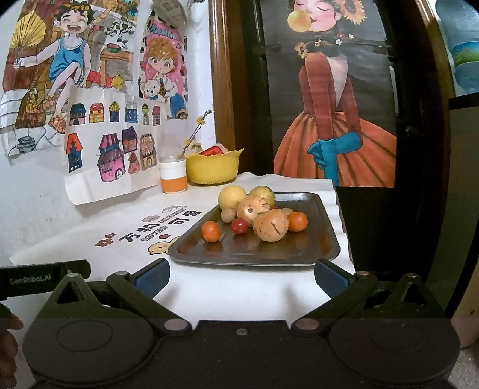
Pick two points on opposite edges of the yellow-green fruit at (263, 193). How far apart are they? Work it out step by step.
Actual span: about 4.2 cm
Edge pixels: (254, 188), (275, 200)
Apparent span = sqrt((275 - 254)^2 + (200 - 188)^2) = 24 px
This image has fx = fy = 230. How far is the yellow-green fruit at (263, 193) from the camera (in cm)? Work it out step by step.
Depth = focal length * actual span / apparent span = 230 * 4.2 / 24 = 40.2 cm
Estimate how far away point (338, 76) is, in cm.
80.3
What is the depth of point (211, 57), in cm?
73.3
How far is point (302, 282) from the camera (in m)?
0.20
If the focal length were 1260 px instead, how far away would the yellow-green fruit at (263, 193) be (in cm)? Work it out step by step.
Depth = focal length * actual span / apparent span = 1260 * 4.2 / 24 = 220.5 cm
